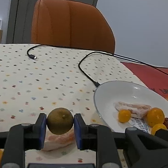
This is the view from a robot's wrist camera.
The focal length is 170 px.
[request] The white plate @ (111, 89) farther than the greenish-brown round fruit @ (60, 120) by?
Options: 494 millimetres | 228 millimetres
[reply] 228 millimetres
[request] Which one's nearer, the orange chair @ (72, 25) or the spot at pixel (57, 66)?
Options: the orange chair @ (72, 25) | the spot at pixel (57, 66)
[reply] the spot at pixel (57, 66)
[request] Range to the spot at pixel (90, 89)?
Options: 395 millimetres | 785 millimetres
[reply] 395 millimetres
